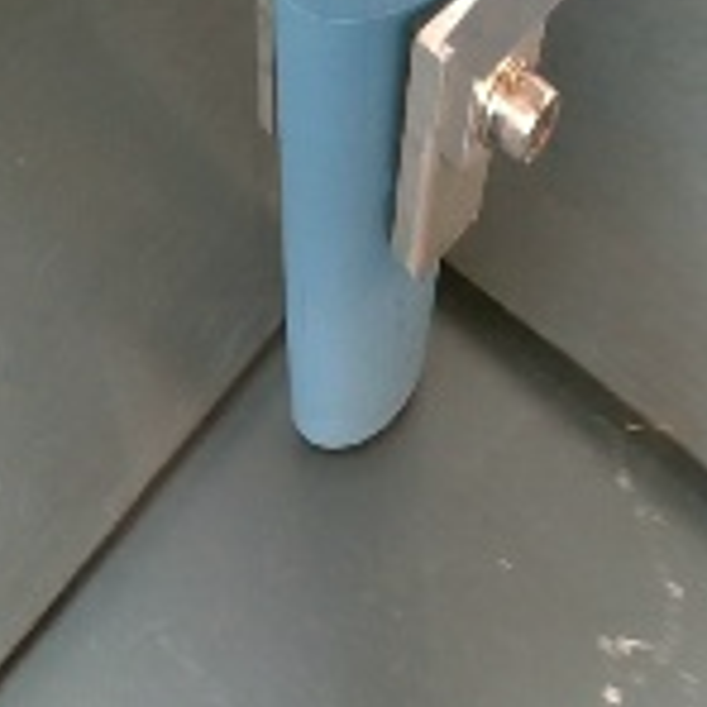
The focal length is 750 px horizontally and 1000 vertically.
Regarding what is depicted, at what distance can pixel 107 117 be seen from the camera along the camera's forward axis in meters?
0.177

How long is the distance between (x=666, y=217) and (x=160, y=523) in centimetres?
14.1

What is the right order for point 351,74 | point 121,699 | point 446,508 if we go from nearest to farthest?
point 351,74, point 121,699, point 446,508

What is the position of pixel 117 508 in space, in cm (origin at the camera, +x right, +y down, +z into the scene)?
(-5.8, 2.8, 18.0)

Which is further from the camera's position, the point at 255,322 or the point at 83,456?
the point at 255,322

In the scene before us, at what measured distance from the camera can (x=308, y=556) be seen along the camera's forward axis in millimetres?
187

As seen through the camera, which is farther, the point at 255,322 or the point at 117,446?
the point at 255,322

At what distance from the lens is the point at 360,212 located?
14.4 centimetres

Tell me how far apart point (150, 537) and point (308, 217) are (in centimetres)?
7.9

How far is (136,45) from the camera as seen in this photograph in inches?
7.13

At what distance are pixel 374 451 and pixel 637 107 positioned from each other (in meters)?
0.095

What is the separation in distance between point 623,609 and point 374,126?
0.362 feet

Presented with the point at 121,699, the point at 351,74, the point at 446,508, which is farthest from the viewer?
the point at 446,508

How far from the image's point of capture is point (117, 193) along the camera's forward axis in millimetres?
179

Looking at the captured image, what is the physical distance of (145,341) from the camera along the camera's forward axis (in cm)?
18.4

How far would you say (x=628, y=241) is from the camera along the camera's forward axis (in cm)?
19.5

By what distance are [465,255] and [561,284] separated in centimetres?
2.7

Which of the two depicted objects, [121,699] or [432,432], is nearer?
[121,699]

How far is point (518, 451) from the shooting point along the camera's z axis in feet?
0.662

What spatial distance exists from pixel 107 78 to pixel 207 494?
0.082m

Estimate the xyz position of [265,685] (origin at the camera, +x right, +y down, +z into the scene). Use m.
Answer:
(-0.020, 0.057, 0.173)

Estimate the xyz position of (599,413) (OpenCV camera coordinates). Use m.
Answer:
(0.067, 0.012, 0.207)

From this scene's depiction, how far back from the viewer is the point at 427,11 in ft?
0.392
